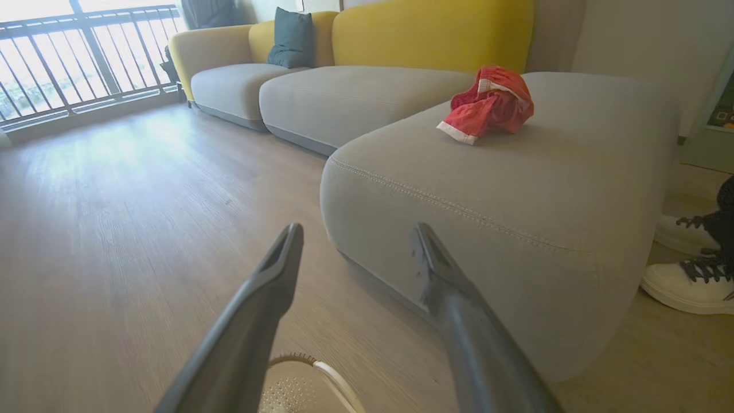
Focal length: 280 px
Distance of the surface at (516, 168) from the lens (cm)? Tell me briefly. Around 42.7 cm.
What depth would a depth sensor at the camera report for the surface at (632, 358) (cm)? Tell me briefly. Close to 52.3 cm.
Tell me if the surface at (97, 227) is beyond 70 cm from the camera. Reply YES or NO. YES.
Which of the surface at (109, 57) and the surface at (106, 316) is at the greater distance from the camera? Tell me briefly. The surface at (109, 57), by depth.
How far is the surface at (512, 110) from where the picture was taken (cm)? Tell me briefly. It's roughly 48.4 cm from the lens.
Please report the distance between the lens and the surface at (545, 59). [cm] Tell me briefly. That's 118.5 cm.
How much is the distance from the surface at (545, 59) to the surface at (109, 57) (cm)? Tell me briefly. Estimated: 357.0 cm.
